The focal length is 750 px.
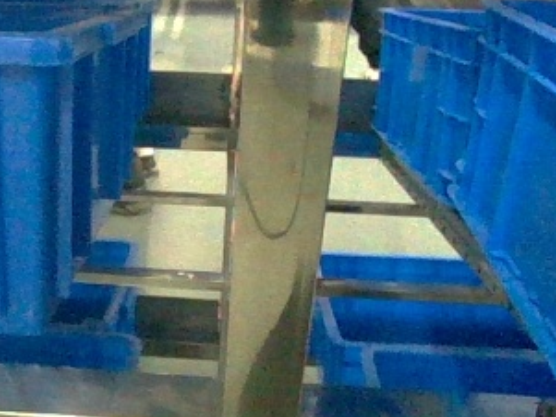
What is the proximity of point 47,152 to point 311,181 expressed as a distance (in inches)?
6.58

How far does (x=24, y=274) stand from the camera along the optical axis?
0.421 metres

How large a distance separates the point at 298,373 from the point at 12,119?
0.201 metres

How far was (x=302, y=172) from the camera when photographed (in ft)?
1.039

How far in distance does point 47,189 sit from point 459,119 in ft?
1.361

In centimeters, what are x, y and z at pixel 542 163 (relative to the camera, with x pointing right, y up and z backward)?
(16.6, 2.8, -49.7)

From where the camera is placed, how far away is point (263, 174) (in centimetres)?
31.6

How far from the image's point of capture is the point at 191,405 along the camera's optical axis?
1.299ft

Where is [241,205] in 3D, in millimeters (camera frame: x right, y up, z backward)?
(-16, 1, -325)

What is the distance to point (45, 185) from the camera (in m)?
0.409

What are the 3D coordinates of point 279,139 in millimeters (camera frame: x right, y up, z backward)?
(0, 28, -309)

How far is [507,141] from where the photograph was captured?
1.863 feet

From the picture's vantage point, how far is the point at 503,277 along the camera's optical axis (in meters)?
0.525

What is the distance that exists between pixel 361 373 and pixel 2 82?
2.126 ft

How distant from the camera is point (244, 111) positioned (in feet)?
0.997

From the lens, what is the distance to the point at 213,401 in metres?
0.399

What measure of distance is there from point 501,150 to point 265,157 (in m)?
0.319
